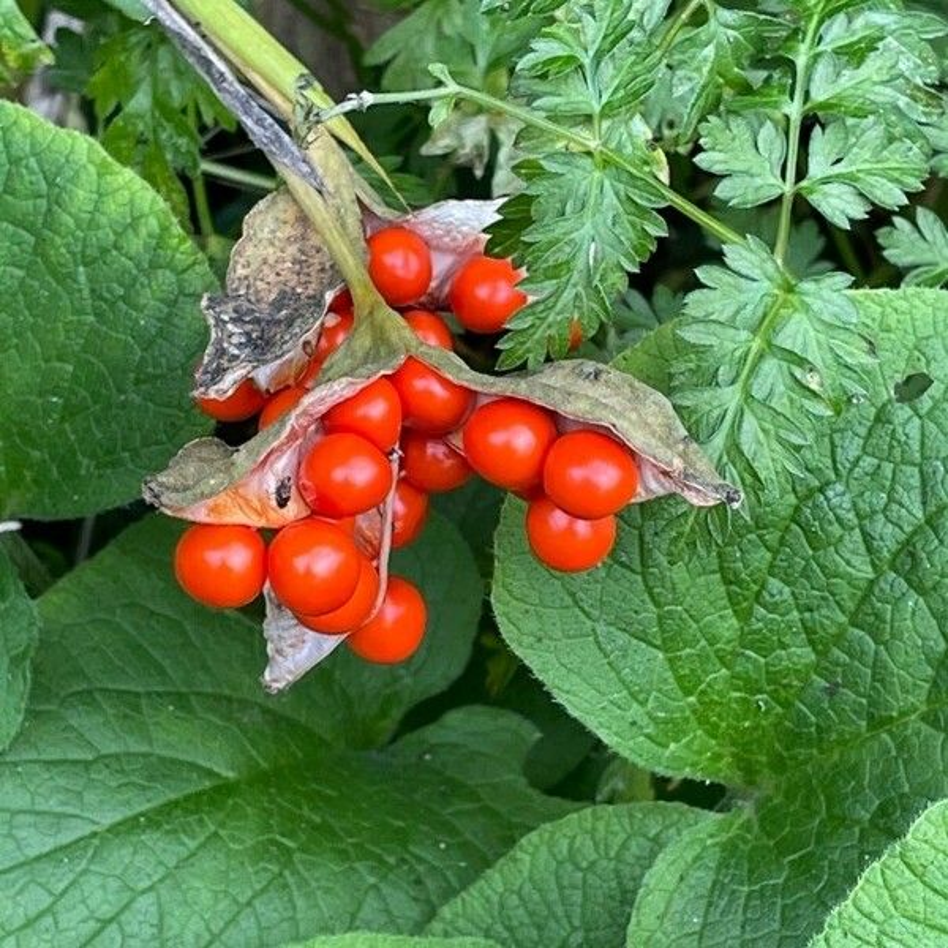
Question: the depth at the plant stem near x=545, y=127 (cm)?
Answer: It's roughly 23.3 cm from the lens.

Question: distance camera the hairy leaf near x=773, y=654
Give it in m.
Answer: Looks like 0.260 m.

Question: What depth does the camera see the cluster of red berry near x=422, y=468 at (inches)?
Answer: I'd say 9.3 in.

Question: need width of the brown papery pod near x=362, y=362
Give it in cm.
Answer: 5.2 cm, roughly.

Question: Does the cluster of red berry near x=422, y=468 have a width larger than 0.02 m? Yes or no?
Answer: yes

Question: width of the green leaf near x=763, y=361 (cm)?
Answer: Somewhere near 1.8 cm.

